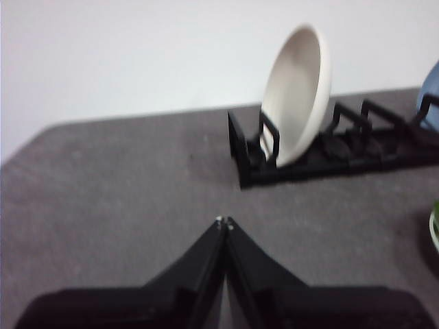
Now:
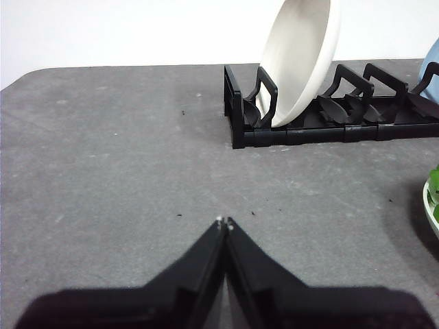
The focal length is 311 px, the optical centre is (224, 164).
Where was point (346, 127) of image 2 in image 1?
[350, 162]
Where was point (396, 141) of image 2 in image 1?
[400, 172]
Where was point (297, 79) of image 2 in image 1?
[297, 120]
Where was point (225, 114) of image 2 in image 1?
[231, 156]
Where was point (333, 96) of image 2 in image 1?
[334, 131]
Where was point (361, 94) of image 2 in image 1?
[360, 129]
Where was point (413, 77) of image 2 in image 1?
[412, 107]
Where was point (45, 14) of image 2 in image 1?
[61, 74]
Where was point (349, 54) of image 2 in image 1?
[347, 89]
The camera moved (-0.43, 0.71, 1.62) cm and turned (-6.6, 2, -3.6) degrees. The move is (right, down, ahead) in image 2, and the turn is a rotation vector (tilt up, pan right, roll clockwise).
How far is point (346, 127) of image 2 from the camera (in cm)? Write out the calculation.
Match in image 1: (350, 162)
Lens distortion: small
With the camera's turn undone = (350, 162) rotated by (6.6, -2, 3.6) degrees = (339, 134)
Shift in x = 339 - 346 = -7 px, too small to triangulate
Depth by eye: about 42.9 cm
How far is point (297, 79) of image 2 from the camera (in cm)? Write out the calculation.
Match in image 1: (297, 120)
Lens distortion: small
With the camera's turn undone = (297, 120) rotated by (6.6, -2, 3.6) degrees = (291, 88)
Shift in y = 88 - 79 = 9 px, too small to triangulate
Depth by eye: about 43.0 cm
